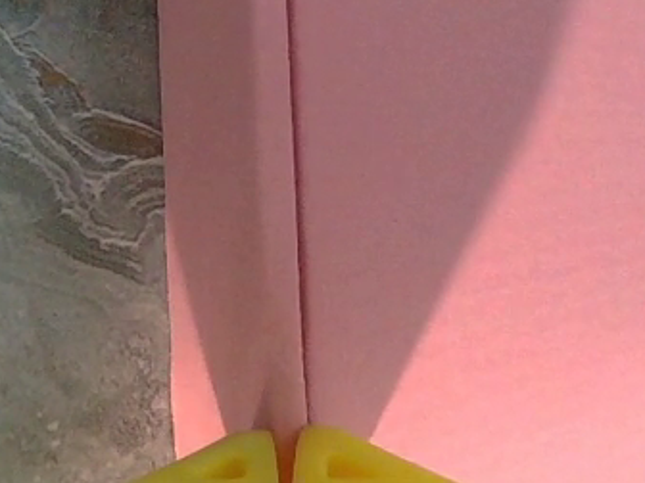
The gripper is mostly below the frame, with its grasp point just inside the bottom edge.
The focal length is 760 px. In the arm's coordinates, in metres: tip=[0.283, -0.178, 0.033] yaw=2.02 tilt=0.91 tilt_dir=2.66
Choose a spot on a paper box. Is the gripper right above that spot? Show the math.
Paper box: at (548, 211)
Going straight down, the gripper lands at: (160, 438)
Gap right in the image ≈ 0.047 m
Gap up in the image ≈ 0.034 m
Image right, in the arm's axes = (cos(yaw), sin(yaw)) = (cos(2.02), sin(2.02)) = (-0.434, 0.901)
Image up, in the arm's axes = (-sin(yaw), cos(yaw)) = (-0.901, -0.434)
Move = gap right × image right + gap up × image up = 0.047 × (-0.434, 0.901) + 0.034 × (-0.901, -0.434) = (-0.051, 0.028) m
Target = tip + move = (0.283, -0.178) + (-0.051, 0.028) = (0.232, -0.150) m
Distance to move = √((-0.051)² + 0.028²) = 0.058 m
Lined up (within 0.02 m)? 0.058 ≥ 0.02, so no
